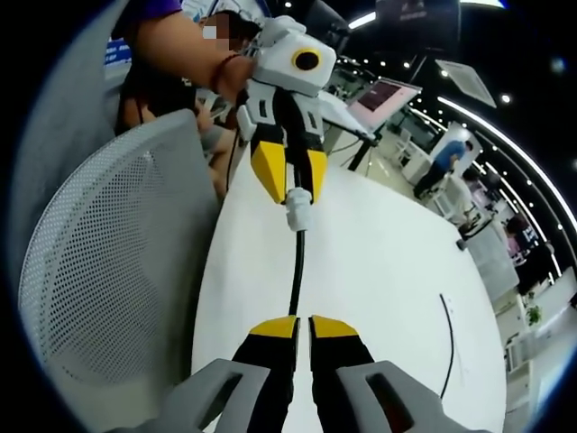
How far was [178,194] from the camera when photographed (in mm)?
221

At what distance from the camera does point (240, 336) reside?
19.5 centimetres

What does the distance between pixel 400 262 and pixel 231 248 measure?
1.269ft

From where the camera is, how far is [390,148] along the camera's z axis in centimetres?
413.8

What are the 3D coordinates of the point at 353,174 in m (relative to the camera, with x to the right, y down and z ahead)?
(0.198, -0.176, 0.633)

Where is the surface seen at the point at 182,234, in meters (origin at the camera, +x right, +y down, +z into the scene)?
(-0.161, 0.014, 0.233)

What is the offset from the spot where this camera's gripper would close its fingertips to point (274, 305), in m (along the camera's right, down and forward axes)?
(-0.035, 0.047, 0.116)

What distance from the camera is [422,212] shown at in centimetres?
72.7

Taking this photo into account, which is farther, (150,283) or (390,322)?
(390,322)

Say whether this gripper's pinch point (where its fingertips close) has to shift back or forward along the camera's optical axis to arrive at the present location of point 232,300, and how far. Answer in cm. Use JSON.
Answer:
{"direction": "forward", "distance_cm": 9.7}

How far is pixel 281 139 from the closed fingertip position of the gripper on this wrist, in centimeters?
13.7

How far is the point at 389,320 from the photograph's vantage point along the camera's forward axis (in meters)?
0.291

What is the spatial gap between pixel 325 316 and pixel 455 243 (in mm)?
902

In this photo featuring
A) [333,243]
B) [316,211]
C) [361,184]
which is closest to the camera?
[333,243]

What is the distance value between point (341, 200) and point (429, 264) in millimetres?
343

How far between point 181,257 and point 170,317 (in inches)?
3.37

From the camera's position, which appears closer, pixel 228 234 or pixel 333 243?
pixel 228 234

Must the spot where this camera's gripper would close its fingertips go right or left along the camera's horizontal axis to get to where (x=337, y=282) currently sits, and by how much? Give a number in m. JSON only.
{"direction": "right", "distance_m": 0.064}

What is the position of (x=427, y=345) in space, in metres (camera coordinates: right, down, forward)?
(0.279, 0.257, 0.276)

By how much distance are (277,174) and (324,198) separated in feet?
1.056

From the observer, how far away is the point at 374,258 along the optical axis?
1.265 feet

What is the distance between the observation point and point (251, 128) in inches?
5.67

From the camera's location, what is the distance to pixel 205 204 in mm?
290

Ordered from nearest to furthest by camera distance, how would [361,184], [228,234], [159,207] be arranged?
[159,207] < [228,234] < [361,184]

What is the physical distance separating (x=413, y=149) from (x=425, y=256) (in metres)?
4.105

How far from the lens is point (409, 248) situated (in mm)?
476

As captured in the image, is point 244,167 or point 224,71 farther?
point 244,167
